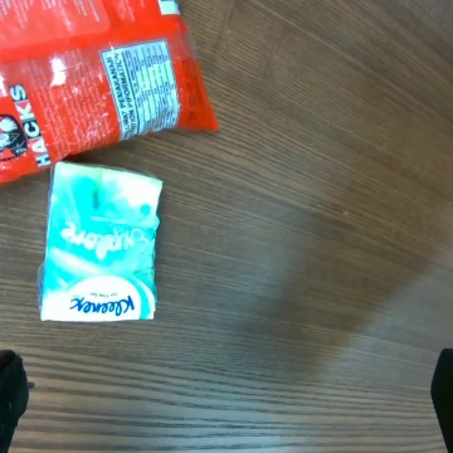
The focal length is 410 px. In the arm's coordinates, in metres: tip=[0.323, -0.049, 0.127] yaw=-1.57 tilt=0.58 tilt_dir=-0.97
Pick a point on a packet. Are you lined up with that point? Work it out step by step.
Packet: pixel (96, 274)
Where the gripper would land: (116, 269)
Error right in the picture ~ -0.009 m
Error up in the picture ~ -0.002 m
Picture right, in the arm's axes = (cos(yaw), sin(yaw)) = (cos(-1.57), sin(-1.57)) = (0.001, -1.000)
Picture up, in the arm's axes = (-sin(yaw), cos(yaw)) = (1.000, 0.001)
Move = error right * picture right + error up * picture up = -0.009 * (0.001, -1.000) + (-0.002) * (1.000, 0.001) = (-0.002, 0.009) m
Goal = tip + move = (0.323, -0.049) + (-0.002, 0.009) = (0.321, -0.040) m
Distance to move = sqrt((-0.002)**2 + 0.009**2) = 0.009 m
Lined up (within 0.02 m)? 0.009 < 0.02, so yes
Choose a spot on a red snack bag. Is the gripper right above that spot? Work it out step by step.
Red snack bag: pixel (25, 81)
Where the gripper would land: (116, 269)
Error right in the picture ~ -0.034 m
Error up in the picture ~ 0.081 m
Picture right, in the arm's axes = (cos(yaw), sin(yaw)) = (cos(-1.57), sin(-1.57)) = (0.001, -1.000)
Picture up, in the arm's axes = (-sin(yaw), cos(yaw)) = (1.000, 0.001)
Move = error right * picture right + error up * picture up = -0.034 * (0.001, -1.000) + 0.081 * (1.000, 0.001) = (0.081, 0.034) m
Goal = tip + move = (0.323, -0.049) + (0.081, 0.034) = (0.404, -0.015) m
Distance to move = sqrt(0.081**2 + 0.034**2) = 0.088 m
Lined up (within 0.02 m)? 0.088 >= 0.02, so no
